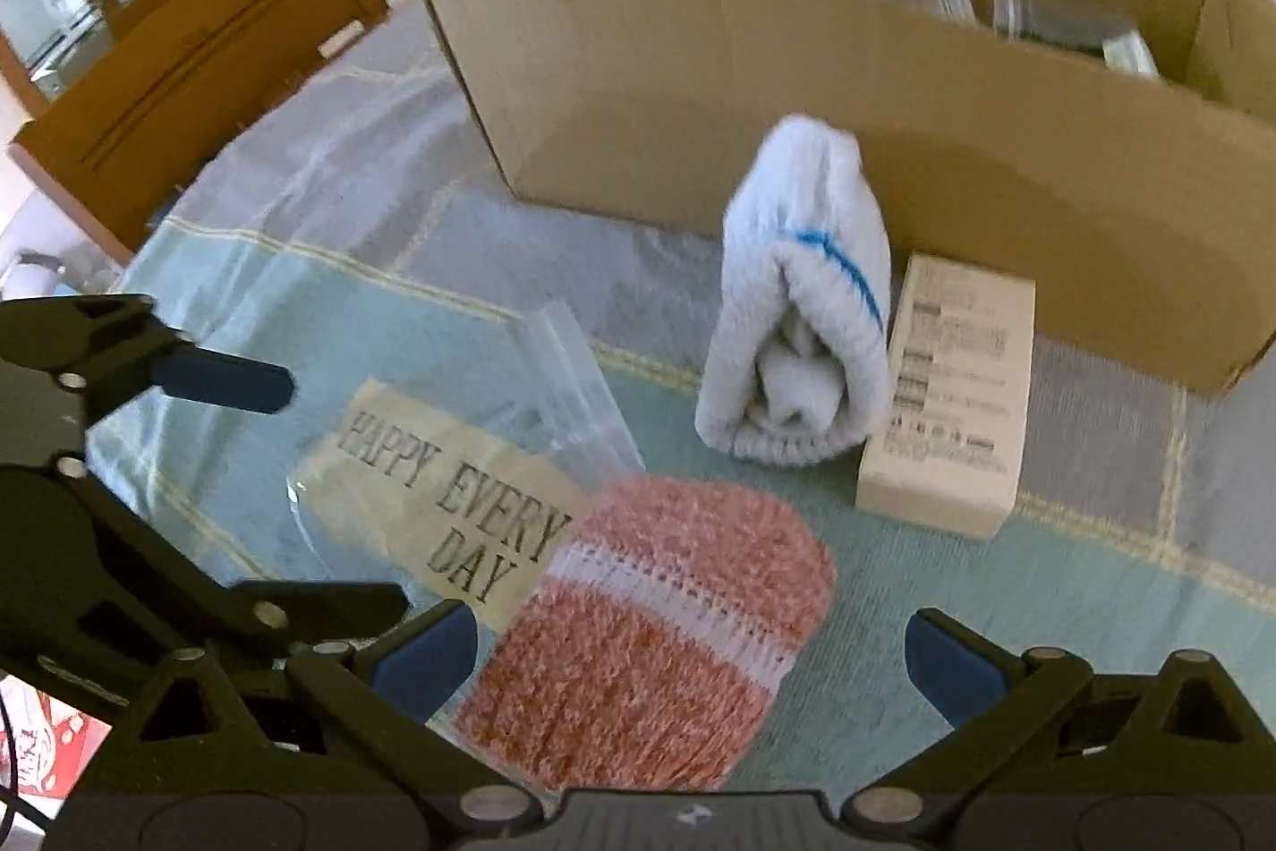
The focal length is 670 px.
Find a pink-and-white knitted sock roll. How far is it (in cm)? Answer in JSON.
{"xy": [654, 635], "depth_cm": 13.4}
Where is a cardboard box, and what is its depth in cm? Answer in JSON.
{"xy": [985, 139], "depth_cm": 14.0}
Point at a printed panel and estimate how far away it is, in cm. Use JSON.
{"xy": [448, 501], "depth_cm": 19.8}
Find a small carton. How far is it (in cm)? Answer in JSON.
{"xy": [954, 398], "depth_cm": 16.4}
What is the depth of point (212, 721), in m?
0.061
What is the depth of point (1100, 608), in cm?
15.4
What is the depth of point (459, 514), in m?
0.195
